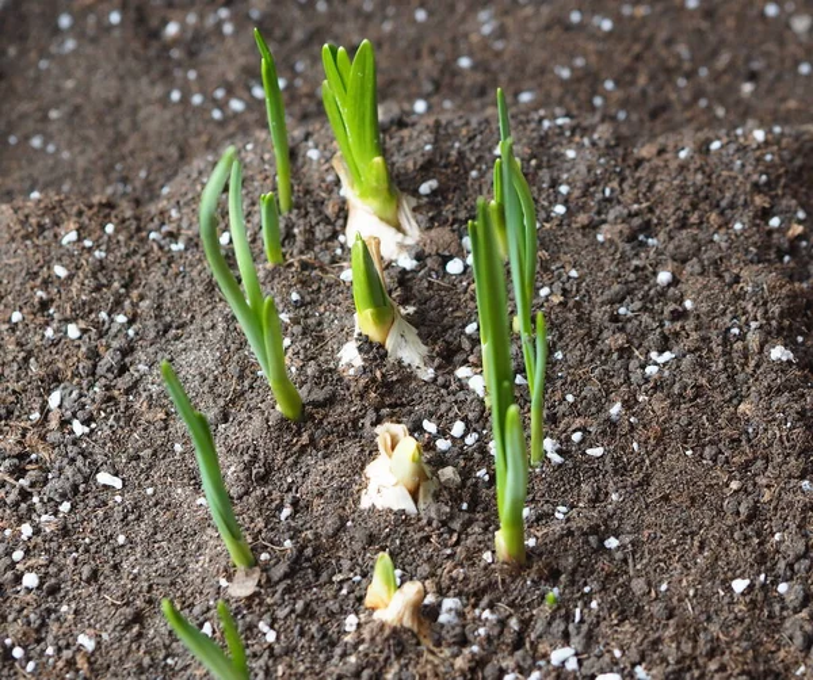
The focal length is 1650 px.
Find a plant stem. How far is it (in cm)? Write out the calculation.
Pixel: (207, 470)
Edge pixels: (167, 362), (245, 568)
Size in pixels = sqrt((245 - 167)^2 + (568 - 362)^2) = 220 px
True size ≈ 7.4 cm
Distance from the camera = focal length * true size / size in pixels = 1650 * 7.4 / 220 = 55.5 cm
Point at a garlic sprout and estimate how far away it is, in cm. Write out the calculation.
Pixel: (363, 152)
Edge pixels: (339, 49), (390, 258)
Size in pixels = sqrt((390 - 339)^2 + (258 - 49)^2) = 215 px
True size ≈ 8.6 cm
Distance from the camera = focal length * true size / size in pixels = 1650 * 8.6 / 215 = 66.0 cm
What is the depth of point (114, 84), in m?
0.89
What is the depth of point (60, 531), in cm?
61.6
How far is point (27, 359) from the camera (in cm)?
67.1
